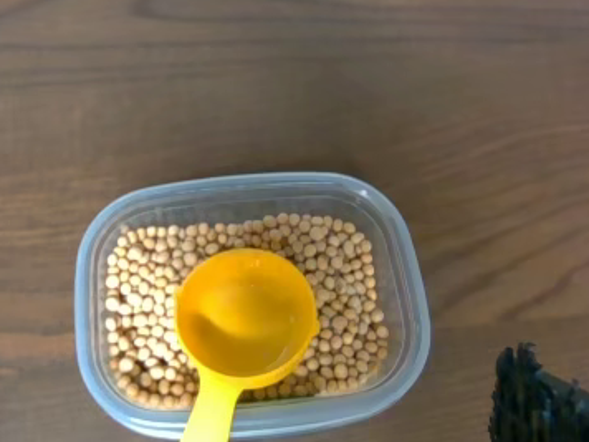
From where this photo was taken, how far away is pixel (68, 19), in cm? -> 37.9 centimeters
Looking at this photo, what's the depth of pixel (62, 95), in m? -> 0.354 meters
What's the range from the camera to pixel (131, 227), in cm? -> 26.4 centimeters
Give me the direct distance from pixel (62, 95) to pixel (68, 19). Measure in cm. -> 6.7 centimeters
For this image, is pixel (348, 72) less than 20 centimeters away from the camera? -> no
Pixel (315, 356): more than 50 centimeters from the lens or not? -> no
